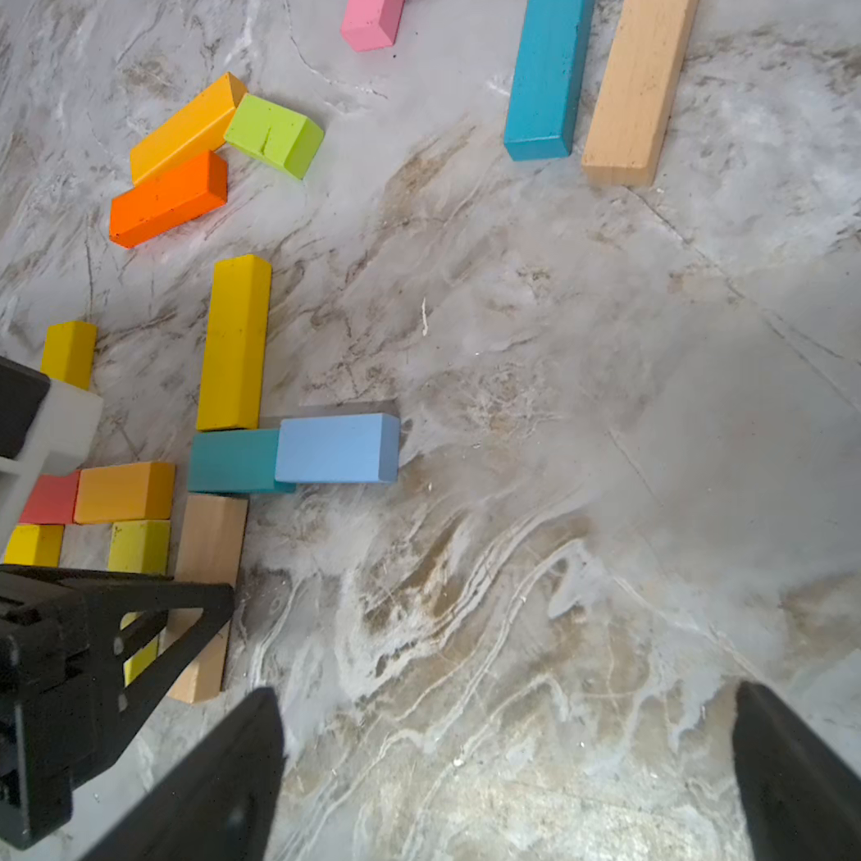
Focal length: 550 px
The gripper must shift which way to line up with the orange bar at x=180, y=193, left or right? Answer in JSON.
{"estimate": "left"}

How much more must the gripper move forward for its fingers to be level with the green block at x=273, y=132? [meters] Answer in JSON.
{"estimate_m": 0.282}

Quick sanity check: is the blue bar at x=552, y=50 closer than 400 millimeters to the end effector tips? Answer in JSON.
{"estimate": true}

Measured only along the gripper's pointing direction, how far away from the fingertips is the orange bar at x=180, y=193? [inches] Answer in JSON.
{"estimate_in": 11.5}

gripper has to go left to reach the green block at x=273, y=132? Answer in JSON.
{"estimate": true}

